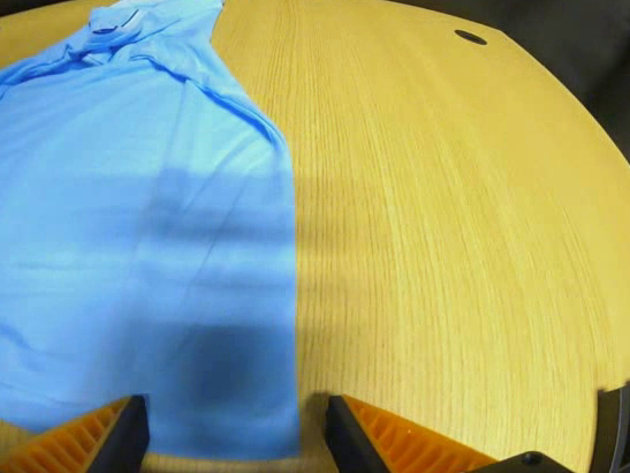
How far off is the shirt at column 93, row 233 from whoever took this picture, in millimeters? I'd estimate 174 millimeters.
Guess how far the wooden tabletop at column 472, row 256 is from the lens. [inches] It's about 8.1 inches away.
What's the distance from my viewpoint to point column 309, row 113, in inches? About 10.5 inches from the camera.
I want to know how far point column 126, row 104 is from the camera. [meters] 0.252 meters.
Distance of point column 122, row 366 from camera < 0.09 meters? No
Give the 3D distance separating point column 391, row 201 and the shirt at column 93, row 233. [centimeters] Close to 17.3 centimeters.
